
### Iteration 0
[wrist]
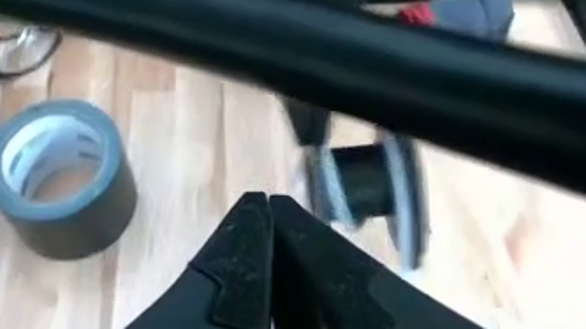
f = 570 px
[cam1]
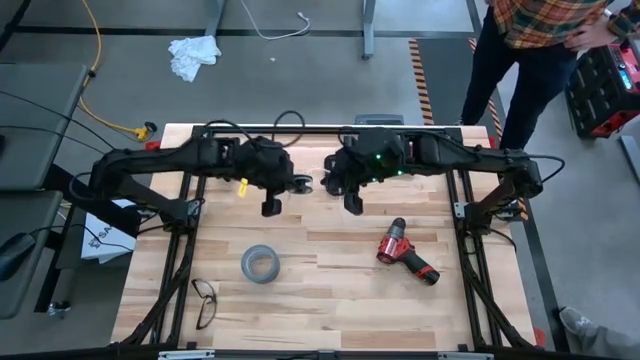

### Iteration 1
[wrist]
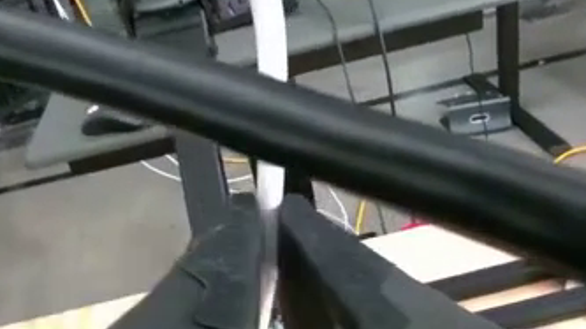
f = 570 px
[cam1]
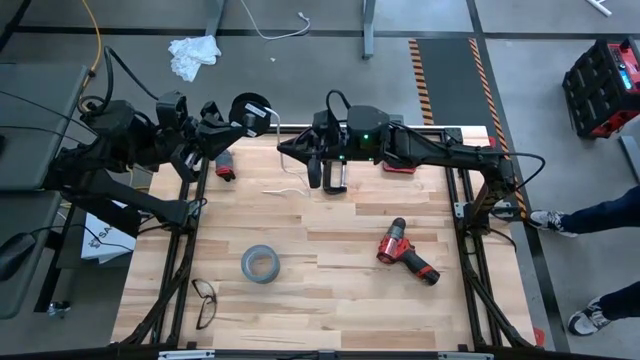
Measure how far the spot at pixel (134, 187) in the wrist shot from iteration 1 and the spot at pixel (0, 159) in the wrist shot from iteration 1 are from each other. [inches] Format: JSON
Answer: {"answer_in": 39.4}
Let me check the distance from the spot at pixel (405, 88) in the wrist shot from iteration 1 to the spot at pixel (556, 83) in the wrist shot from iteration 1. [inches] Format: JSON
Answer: {"answer_in": 25.5}
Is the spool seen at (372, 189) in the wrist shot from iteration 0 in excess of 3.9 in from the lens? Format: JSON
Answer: {"answer": true}
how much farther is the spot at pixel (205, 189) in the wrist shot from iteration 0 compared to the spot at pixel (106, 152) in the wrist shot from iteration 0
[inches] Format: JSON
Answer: {"answer_in": 2.9}
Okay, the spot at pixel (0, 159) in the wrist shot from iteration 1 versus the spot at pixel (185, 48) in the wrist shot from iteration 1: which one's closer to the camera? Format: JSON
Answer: {"answer": "spot at pixel (185, 48) in the wrist shot from iteration 1"}
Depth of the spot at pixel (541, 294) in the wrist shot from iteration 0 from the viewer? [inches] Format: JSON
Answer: {"answer_in": 18.0}
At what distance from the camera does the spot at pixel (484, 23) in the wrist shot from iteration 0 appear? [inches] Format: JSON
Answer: {"answer_in": 21.5}
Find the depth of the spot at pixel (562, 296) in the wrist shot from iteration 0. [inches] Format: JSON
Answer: {"answer_in": 18.1}
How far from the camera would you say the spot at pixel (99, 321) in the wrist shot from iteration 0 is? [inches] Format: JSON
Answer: {"answer_in": 16.4}
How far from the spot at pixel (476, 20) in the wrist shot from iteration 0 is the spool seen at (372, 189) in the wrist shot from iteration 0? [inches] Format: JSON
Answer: {"answer_in": 15.5}
